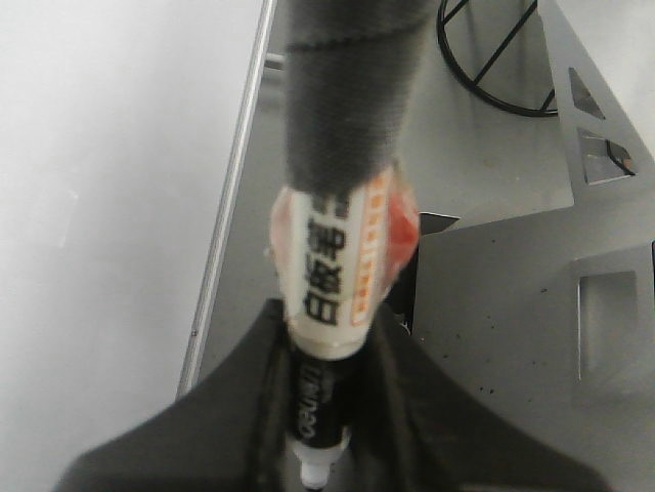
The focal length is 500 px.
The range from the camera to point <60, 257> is 29.3 centimetres.
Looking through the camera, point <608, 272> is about 50.1 centimetres away.
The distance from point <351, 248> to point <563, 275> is 55.5 centimetres.
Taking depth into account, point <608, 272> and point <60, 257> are 48.0 centimetres apart.
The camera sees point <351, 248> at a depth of 7.9 centimetres.
